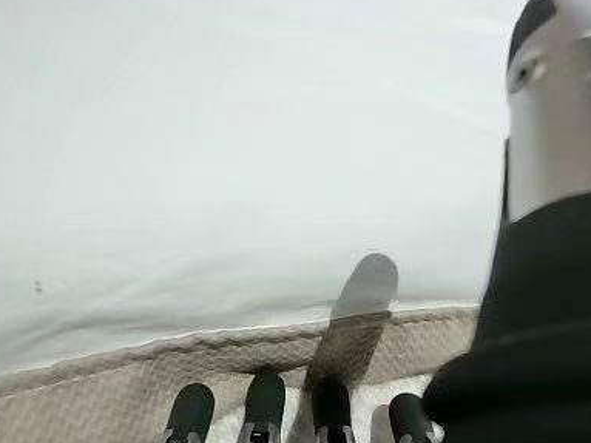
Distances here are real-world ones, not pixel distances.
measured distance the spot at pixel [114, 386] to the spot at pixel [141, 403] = 0.007m.
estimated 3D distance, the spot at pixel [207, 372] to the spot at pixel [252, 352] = 0.012m.
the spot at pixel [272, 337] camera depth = 0.113m.
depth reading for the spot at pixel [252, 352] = 0.112m.
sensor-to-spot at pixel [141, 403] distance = 0.104m.
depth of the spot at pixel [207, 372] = 0.109m.
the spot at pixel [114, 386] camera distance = 0.102m.
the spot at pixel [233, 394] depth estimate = 0.112m.
